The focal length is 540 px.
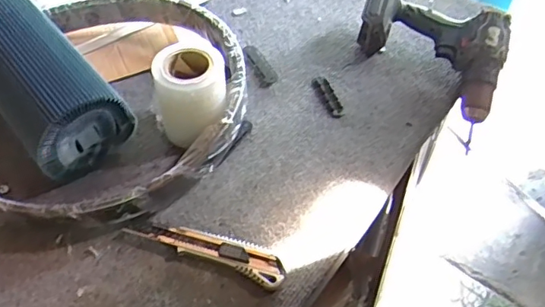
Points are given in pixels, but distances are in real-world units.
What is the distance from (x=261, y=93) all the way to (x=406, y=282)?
4.067ft

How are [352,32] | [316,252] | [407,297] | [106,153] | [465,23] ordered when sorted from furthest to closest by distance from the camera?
1. [407,297]
2. [352,32]
3. [465,23]
4. [106,153]
5. [316,252]

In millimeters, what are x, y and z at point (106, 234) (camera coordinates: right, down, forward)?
(-181, 88, 595)

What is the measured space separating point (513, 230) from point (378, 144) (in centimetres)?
157.2

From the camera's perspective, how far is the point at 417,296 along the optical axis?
1.754 meters

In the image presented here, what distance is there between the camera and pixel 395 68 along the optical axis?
783 mm

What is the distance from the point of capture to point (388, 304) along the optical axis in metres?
1.725

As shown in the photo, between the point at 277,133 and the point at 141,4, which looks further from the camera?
the point at 141,4

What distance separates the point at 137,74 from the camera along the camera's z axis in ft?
2.486

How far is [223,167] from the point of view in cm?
65.5

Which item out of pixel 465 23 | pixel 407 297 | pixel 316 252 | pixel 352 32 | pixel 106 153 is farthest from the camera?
pixel 407 297

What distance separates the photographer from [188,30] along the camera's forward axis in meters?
0.790

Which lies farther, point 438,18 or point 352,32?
point 352,32

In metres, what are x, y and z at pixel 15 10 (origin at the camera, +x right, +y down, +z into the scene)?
(-0.308, -0.172, 0.652)

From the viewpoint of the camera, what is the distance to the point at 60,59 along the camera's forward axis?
0.619 m

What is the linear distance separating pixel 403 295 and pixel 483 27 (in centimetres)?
118.8

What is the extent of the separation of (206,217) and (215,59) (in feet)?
0.595

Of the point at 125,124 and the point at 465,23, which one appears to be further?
the point at 465,23

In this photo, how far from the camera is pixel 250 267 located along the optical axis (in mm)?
553

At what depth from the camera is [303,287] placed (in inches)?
21.93

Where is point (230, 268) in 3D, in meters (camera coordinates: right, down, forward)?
(-0.043, 0.119, 0.561)

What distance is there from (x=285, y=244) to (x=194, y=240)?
0.097m

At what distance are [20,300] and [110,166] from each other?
17.8cm
